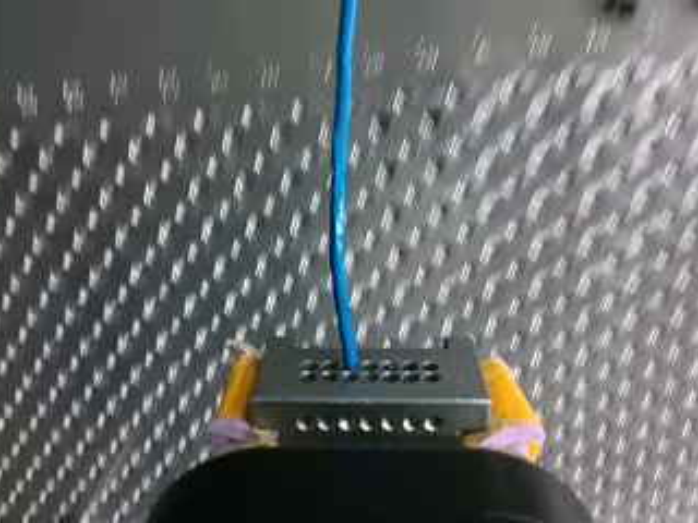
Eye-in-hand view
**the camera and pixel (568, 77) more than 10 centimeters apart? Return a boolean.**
True

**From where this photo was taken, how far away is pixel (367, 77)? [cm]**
Looks like 24.7 centimeters.

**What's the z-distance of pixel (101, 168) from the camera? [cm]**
Roughly 27.8 centimeters from the viewpoint.

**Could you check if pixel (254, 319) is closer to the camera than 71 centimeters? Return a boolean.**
True

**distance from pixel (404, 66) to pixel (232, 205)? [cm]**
I'd say 9.3 centimeters.

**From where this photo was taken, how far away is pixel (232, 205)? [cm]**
Roughly 28.1 centimeters.

